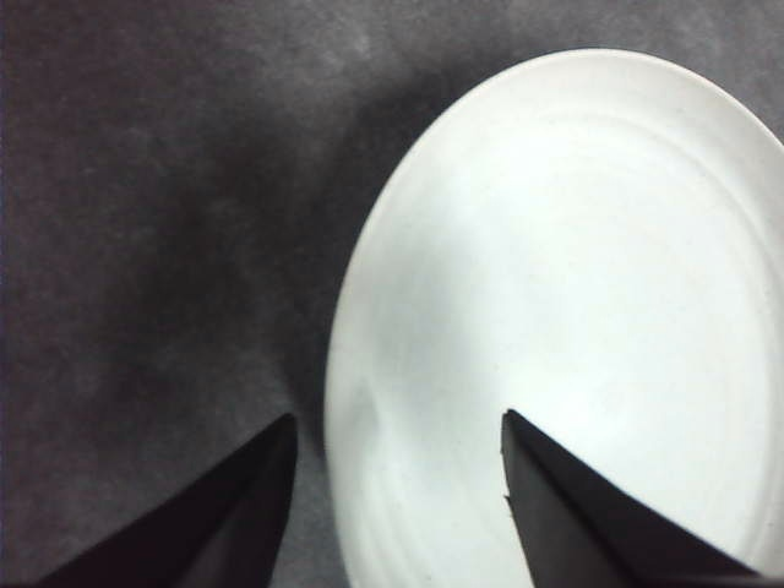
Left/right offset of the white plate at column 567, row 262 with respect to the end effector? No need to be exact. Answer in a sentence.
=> The left-right offset of the white plate at column 567, row 262 with respect to the end effector is 6 centimetres to the right.
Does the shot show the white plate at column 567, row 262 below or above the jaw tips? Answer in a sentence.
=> The white plate at column 567, row 262 appears above the jaw tips in the shot.
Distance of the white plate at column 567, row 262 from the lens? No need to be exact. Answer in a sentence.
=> The distance between the lens and the white plate at column 567, row 262 is 19 centimetres.
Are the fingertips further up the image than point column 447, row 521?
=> Yes.
